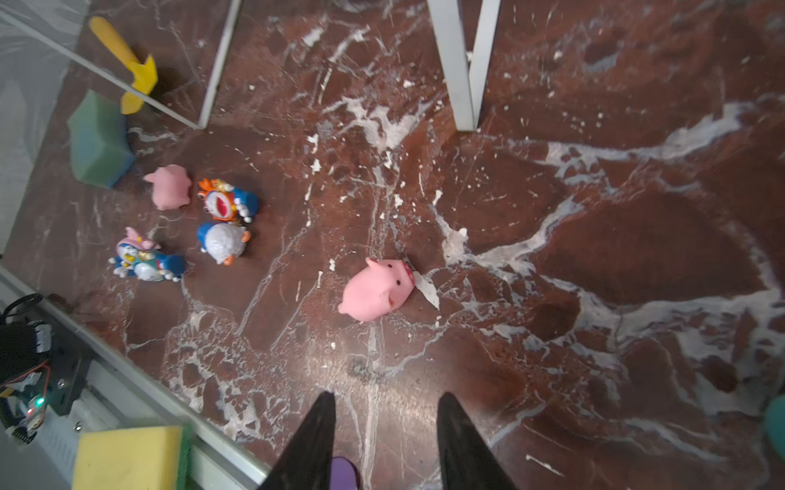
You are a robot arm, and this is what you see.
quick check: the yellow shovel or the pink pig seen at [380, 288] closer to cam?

the pink pig

